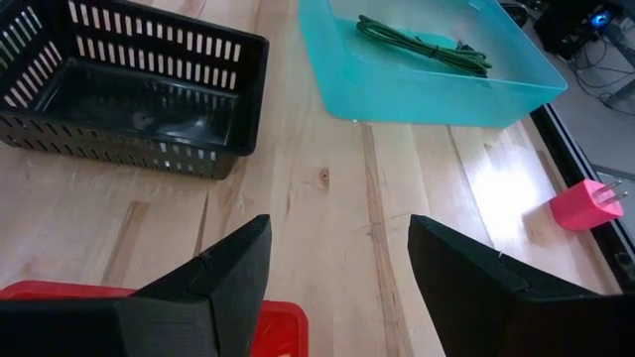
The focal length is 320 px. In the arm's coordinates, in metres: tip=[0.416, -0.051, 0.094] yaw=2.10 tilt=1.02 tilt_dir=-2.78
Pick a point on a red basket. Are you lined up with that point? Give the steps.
Red basket: pixel (281, 340)
Where the gripper would land if lowered straight down: (286, 311)
Gap right in the image ~ -0.009 m
Gap up in the image ~ -0.023 m
Image right, in the arm's axes = (cos(yaw), sin(yaw)) = (cos(2.10), sin(2.10)) = (-0.505, 0.863)
Image up, in the arm's axes = (-sin(yaw), cos(yaw)) = (-0.863, -0.505)
Move = gap right * image right + gap up * image up = -0.009 * (-0.505, 0.863) + (-0.023) * (-0.863, -0.505) = (0.024, 0.004) m
New position = tip + move = (0.416, -0.051) + (0.024, 0.004) = (0.440, -0.047) m
Distance to move = sqrt(0.024**2 + 0.004**2) = 0.024 m
Lined up (within 0.02 m)? 0.024 >= 0.02, so no
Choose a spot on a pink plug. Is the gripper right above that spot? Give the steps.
Pink plug: pixel (585, 206)
Where the gripper would land if lowered straight down: (286, 311)
Gap right in the image ~ 0.264 m
Gap up in the image ~ 0.101 m
Image right, in the arm's axes = (cos(yaw), sin(yaw)) = (cos(2.10), sin(2.10)) = (-0.505, 0.863)
Image up, in the arm's axes = (-sin(yaw), cos(yaw)) = (-0.863, -0.505)
Move = gap right * image right + gap up * image up = 0.264 * (-0.505, 0.863) + 0.101 * (-0.863, -0.505) = (-0.220, 0.177) m
New position = tip + move = (0.416, -0.051) + (-0.220, 0.177) = (0.196, 0.126) m
Distance to move = sqrt((-0.220)**2 + 0.177**2) = 0.282 m
Lined up (within 0.02 m)? 0.282 >= 0.02, so no
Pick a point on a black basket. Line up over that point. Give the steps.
Black basket: pixel (133, 79)
Where the gripper would land if lowered straight down: (286, 311)
Gap right in the image ~ -0.133 m
Gap up in the image ~ 0.159 m
Image right, in the arm's axes = (cos(yaw), sin(yaw)) = (cos(2.10), sin(2.10)) = (-0.505, 0.863)
Image up, in the arm's axes = (-sin(yaw), cos(yaw)) = (-0.863, -0.505)
Move = gap right * image right + gap up * image up = -0.133 * (-0.505, 0.863) + 0.159 * (-0.863, -0.505) = (-0.070, -0.195) m
New position = tip + move = (0.416, -0.051) + (-0.070, -0.195) = (0.346, -0.246) m
Distance to move = sqrt((-0.070)**2 + (-0.195)**2) = 0.207 m
Lined up before the move (within 0.02 m)? 0.207 >= 0.02, so no
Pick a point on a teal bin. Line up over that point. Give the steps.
Teal bin: pixel (384, 84)
Where the gripper would land if lowered straight down: (286, 311)
Gap right in the image ~ 0.061 m
Gap up in the image ~ 0.168 m
Image right, in the arm's axes = (cos(yaw), sin(yaw)) = (cos(2.10), sin(2.10)) = (-0.505, 0.863)
Image up, in the arm's axes = (-sin(yaw), cos(yaw)) = (-0.863, -0.505)
Move = gap right * image right + gap up * image up = 0.061 * (-0.505, 0.863) + 0.168 * (-0.863, -0.505) = (-0.176, -0.032) m
New position = tip + move = (0.416, -0.051) + (-0.176, -0.032) = (0.240, -0.083) m
Distance to move = sqrt((-0.176)**2 + (-0.032)**2) = 0.179 m
Lined up before the move (within 0.02 m)? 0.179 >= 0.02, so no
